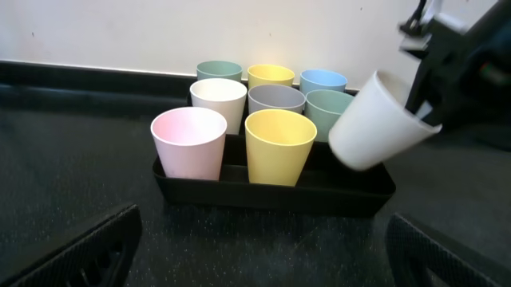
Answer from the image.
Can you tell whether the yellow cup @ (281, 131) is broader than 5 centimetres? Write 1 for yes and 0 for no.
1
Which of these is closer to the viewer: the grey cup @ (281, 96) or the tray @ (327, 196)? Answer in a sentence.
For the grey cup @ (281, 96) versus the tray @ (327, 196), closer to the camera is the tray.
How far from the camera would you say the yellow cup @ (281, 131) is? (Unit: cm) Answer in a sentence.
Seen from the camera, the yellow cup @ (281, 131) lies at a depth of 31.5 centimetres.
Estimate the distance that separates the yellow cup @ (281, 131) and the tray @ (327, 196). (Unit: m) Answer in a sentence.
In the real scene, the yellow cup @ (281, 131) and the tray @ (327, 196) are separated by 0.093 metres, point to point.
